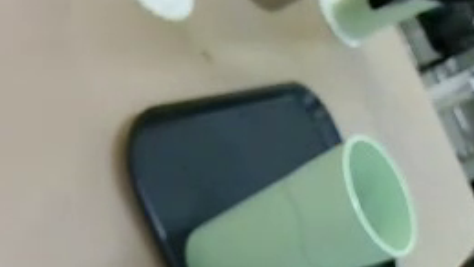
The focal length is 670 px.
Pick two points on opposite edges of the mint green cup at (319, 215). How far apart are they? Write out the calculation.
True size ≈ 17.2 cm
Edge pixels: (187, 260), (405, 187)
Apparent size = √((405 - 187)² + (260 - 187)²) = 230 px
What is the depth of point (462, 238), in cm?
98.6
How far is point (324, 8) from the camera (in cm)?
91.0
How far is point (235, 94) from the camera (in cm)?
62.6
